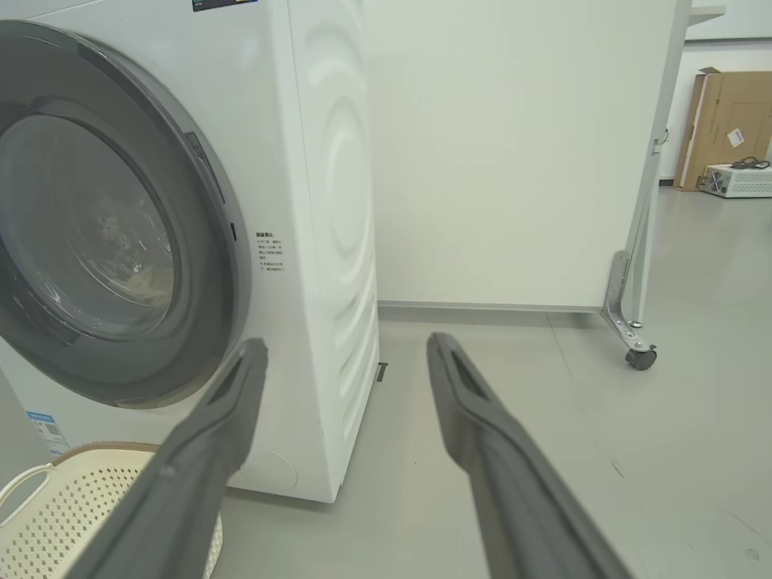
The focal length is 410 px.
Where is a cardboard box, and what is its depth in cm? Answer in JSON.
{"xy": [735, 101], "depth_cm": 215.0}
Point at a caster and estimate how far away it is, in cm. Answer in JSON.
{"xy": [640, 360], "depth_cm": 94.3}
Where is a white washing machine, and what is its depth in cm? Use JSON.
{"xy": [129, 134], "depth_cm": 42.3}
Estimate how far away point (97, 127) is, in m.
0.444
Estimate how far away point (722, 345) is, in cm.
100.5
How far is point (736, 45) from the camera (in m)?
2.226
